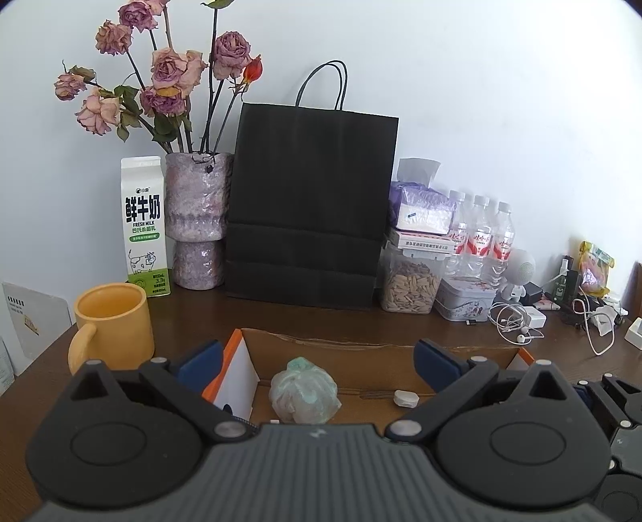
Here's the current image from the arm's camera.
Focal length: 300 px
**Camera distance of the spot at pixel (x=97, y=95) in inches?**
Approx. 11.5 inches.

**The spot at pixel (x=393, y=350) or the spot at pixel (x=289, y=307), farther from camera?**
The spot at pixel (x=289, y=307).

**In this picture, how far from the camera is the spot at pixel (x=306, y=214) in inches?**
Approx. 18.5 inches.

